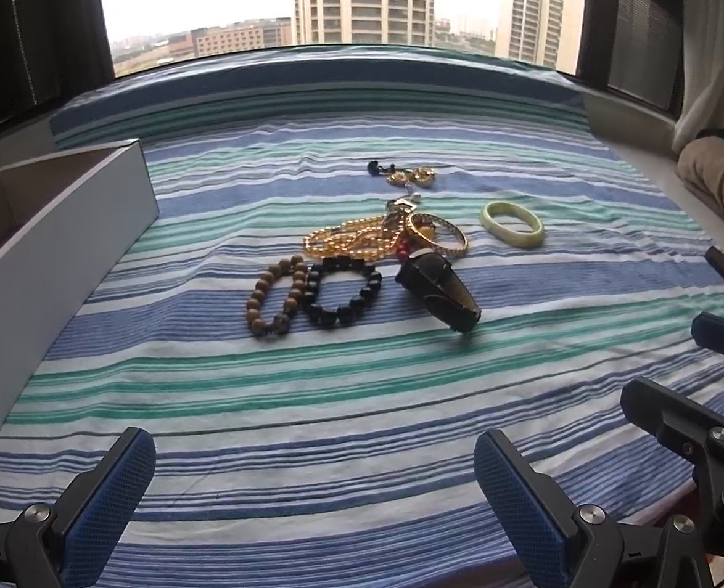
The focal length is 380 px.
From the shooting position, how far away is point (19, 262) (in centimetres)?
20.9

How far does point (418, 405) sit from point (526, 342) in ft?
0.357

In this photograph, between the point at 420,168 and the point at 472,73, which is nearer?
the point at 420,168

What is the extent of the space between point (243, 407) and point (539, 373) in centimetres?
21.5

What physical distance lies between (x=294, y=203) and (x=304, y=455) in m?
0.289

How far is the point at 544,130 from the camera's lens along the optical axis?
28.67 inches

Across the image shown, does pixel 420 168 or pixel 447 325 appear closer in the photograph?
pixel 447 325

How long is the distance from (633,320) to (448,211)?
9.40 inches

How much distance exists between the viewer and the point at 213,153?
21.36 inches

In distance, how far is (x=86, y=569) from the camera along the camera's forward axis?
5.0 cm

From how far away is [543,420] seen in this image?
23.3 centimetres

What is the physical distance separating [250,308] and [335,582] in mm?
208

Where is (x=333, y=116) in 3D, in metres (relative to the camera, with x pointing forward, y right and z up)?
(0.676, -0.046, 0.341)

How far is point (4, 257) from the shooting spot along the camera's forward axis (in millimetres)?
193

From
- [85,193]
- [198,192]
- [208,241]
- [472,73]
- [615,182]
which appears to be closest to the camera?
[85,193]

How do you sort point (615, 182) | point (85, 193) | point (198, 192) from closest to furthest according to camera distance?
point (85, 193) → point (198, 192) → point (615, 182)

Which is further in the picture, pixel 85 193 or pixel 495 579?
pixel 85 193

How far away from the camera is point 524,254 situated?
0.374 meters

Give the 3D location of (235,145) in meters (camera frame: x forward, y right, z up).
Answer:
(0.569, -0.200, 0.247)

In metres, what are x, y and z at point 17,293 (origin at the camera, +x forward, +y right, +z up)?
(0.210, -0.267, 0.007)

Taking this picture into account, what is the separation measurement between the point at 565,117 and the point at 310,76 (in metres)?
0.611

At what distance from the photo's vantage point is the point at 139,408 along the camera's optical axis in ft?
0.733

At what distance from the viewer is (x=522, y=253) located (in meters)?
0.377
